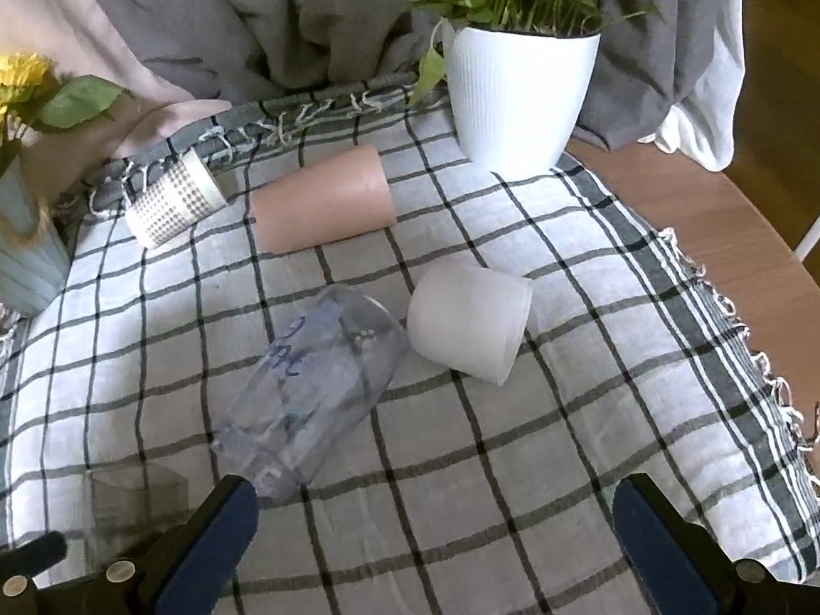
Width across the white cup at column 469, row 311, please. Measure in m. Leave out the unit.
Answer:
0.067
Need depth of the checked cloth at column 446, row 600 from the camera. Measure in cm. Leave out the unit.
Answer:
21.7
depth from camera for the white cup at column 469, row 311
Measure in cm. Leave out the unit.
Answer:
24.5
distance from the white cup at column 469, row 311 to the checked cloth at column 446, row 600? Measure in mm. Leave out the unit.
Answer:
164
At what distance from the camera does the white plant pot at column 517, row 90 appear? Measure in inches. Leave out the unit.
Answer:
12.0
